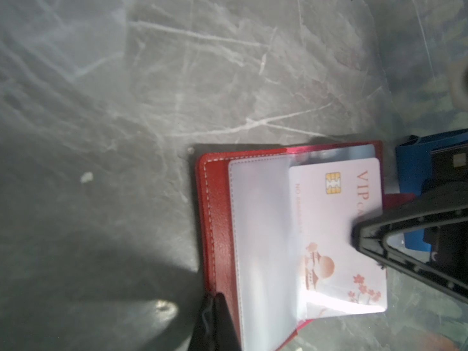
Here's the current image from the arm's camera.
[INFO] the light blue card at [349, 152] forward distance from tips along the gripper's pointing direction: 6.0 cm
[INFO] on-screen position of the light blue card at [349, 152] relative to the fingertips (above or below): Above
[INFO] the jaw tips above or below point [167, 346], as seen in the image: Above
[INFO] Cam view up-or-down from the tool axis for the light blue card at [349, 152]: Up
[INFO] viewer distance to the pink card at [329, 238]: 12.2 cm
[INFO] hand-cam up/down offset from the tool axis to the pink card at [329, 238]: 0.6 cm up
